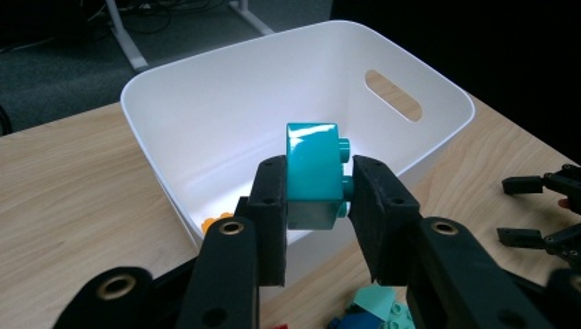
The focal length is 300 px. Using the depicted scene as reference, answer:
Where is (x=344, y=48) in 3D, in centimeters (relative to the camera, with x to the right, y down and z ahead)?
(6.2, -13.5, 34.3)

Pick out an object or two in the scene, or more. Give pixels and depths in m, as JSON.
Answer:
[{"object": "teal brick", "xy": [313, 170], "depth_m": 0.103}, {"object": "white bin", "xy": [206, 124], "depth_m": 0.306}]

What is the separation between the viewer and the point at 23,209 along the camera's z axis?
0.30m

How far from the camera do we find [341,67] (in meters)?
0.36

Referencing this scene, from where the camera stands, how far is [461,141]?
1.470 ft

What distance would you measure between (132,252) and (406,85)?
0.33m

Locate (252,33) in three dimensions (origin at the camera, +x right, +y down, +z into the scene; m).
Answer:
(-0.232, -0.796, 1.794)

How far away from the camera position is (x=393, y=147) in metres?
0.35

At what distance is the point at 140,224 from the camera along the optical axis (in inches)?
12.17

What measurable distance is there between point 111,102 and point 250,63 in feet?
4.17

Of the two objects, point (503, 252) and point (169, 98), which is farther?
point (503, 252)

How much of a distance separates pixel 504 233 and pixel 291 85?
0.965ft

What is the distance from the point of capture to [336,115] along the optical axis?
40.9 centimetres

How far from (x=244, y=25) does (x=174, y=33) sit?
1.383 ft

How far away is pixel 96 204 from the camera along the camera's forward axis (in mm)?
316

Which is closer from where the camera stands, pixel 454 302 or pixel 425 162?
pixel 454 302

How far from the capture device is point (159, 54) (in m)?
1.56

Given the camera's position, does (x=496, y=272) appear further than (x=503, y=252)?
No
